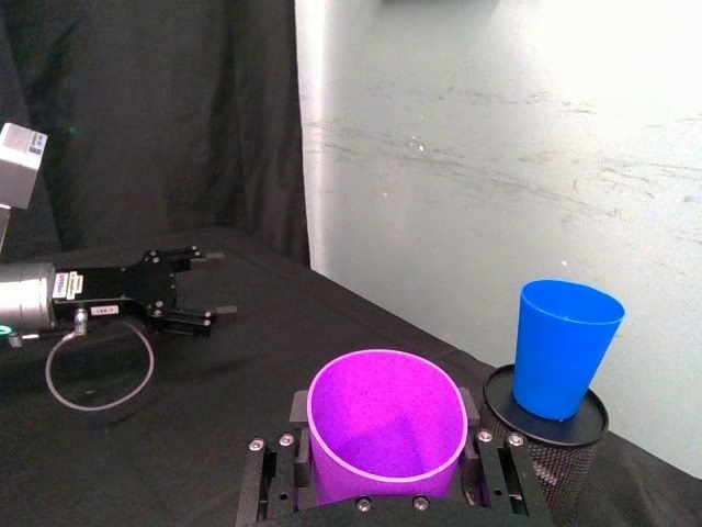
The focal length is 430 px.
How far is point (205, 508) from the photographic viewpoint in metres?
0.32

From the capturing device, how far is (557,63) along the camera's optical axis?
2.093 ft

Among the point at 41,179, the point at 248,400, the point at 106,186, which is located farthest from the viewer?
the point at 106,186

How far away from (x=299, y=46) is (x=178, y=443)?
2.851 feet

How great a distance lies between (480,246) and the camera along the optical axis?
0.81m

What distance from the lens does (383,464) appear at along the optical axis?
0.565ft

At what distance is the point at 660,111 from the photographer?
562 millimetres

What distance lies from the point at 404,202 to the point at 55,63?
66.9 cm

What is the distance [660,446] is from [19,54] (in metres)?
1.17

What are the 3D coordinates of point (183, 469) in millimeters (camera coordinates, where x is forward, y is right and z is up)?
(351, -136, -168)

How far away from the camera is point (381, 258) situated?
1019mm

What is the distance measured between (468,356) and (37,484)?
0.43 m

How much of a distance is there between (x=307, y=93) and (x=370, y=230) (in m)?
0.37

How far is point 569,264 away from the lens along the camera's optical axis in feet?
2.29

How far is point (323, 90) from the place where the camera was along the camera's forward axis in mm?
1021

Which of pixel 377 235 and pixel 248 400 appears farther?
pixel 377 235

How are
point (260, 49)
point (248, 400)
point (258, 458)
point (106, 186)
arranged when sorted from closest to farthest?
point (258, 458), point (248, 400), point (106, 186), point (260, 49)

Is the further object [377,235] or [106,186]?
[377,235]

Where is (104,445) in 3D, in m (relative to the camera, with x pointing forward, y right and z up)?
(0.369, -0.212, -0.156)

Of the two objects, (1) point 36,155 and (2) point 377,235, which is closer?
(1) point 36,155

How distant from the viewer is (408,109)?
0.85 m

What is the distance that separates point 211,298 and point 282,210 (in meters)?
0.47

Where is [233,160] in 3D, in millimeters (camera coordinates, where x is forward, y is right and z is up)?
(946, -257, 227)
